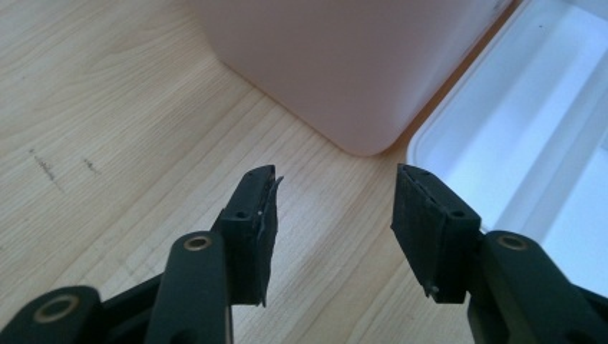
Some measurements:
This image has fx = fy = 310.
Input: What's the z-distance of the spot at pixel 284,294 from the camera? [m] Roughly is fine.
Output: Approximately 0.17 m.
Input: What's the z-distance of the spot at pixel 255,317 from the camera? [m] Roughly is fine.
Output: Approximately 0.16 m.
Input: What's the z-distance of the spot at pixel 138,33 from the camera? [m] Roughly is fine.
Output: Approximately 0.23 m.
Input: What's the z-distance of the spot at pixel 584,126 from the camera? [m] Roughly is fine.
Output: Approximately 0.20 m.
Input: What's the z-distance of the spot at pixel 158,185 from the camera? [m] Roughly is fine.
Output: Approximately 0.19 m.
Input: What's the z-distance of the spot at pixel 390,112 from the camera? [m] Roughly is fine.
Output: Approximately 0.15 m.
